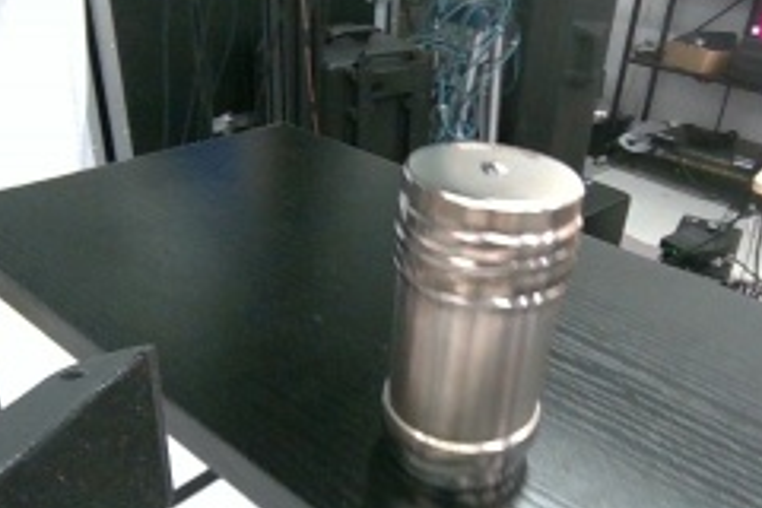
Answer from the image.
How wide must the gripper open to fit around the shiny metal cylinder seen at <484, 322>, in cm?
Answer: 3.7 centimetres
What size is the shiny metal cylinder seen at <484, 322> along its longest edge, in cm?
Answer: 9.0 centimetres
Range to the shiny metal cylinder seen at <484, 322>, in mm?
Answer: 150 millimetres
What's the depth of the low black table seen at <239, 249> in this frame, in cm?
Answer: 27.9 centimetres
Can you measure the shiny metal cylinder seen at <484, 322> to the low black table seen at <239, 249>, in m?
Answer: 0.160 metres
